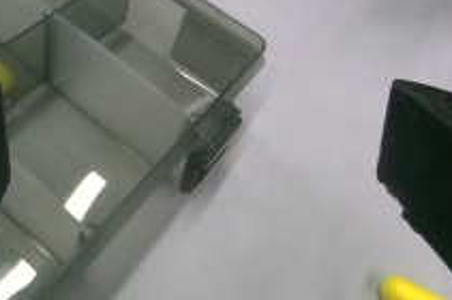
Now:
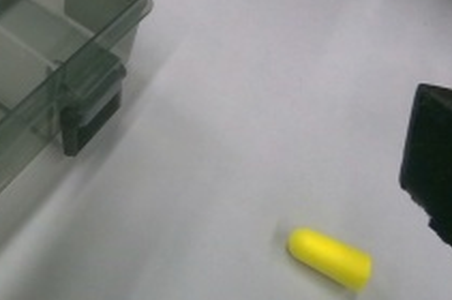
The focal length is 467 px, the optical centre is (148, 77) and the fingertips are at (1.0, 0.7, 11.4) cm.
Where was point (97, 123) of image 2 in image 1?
[212, 165]
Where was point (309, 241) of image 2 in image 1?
[401, 288]
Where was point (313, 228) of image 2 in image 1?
[404, 276]
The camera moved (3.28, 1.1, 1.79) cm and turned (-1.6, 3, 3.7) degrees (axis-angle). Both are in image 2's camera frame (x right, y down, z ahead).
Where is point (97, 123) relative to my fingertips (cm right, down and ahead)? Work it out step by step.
In image 1: (212, 165)
Lens distortion: small
Corrected for the turn = (212, 165) rotated by (1.6, -3, -3.7) degrees = (192, 148)
Disparity in x = 192 - 97 = 95 px
Pixels from centre = 192 - 148 = 44 px
Depth = (focal length · move right - pixels from centre · move ahead) / disparity = (467 · 3.28 - 44 · 1.79) / 95 = (1531.76 - 78.76) / 95 = 1453 / 95 = 15.3 cm
Right of the camera = (x - centre x) · depth / focal length = (97 - 148) · 15.3 / 467 = -1.7 cm
Down from the camera = (y - centre y) · depth / focal length = (123 - 77) · 15.3 / 467 = 1.5 cm
Offset = (right, down, depth) - fingertips = (-1.7, 1.5, 15.3) - (1.0, 0.7, 11.4) = (-2.7, 0.8, 3.9) cm
Between the fingers? no
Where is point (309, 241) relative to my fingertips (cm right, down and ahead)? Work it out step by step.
In image 1: (401, 288)
Lens distortion: small
Corrected for the turn = (401, 288) rotated by (1.6, -3, -3.7) degrees = (380, 252)
Disparity in x = 380 - 309 = 71 px
Pixels from centre = 380 - 148 = 232 px
Depth = (focal length · move right - pixels from centre · move ahead) / disparity = (467 · 3.28 - 232 · 1.79) / 71 = (1531.76 - 415.28) / 71 = 1116.48 / 71 = 15.7 cm
Right of the camera = (x - centre x) · depth / focal length = (309 - 148) · 15.7 / 467 = 5.4 cm
Down from the camera = (y - centre y) · depth / focal length = (241 - 77) · 15.7 / 467 = 5.5 cm
Offset = (right, down, depth) - fingertips = (5.4, 5.5, 15.7) - (1.0, 0.7, 11.4) = (4.4, 4.8, 4.3) cm
Between the fingers? no
